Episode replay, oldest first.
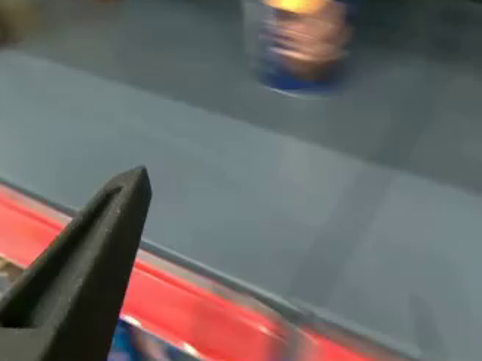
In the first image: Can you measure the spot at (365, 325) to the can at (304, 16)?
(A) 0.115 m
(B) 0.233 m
(B) 0.233 m
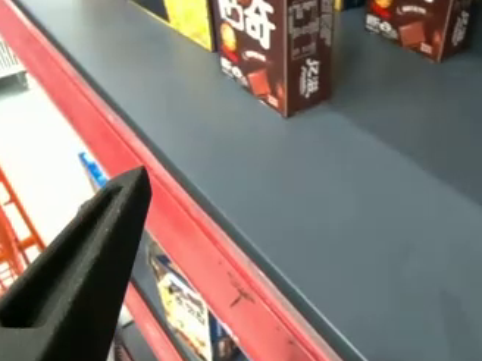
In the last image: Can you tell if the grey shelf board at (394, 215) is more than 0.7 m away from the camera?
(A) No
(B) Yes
(A) No
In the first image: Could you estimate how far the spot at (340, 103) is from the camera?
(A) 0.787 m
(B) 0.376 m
(B) 0.376 m
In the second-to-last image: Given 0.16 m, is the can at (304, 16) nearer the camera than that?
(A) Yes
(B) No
(B) No
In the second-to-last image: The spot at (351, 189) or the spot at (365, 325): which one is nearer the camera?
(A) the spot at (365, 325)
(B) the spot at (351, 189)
(A) the spot at (365, 325)
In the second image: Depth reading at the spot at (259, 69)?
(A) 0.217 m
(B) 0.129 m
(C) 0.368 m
(C) 0.368 m
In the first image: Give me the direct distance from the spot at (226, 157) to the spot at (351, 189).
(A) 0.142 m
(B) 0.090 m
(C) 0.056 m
(B) 0.090 m
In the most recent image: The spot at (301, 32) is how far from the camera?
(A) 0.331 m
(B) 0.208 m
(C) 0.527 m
(A) 0.331 m
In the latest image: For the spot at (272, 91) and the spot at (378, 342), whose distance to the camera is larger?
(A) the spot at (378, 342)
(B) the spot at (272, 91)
(B) the spot at (272, 91)
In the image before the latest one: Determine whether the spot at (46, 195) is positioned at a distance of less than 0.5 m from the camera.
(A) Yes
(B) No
(A) Yes
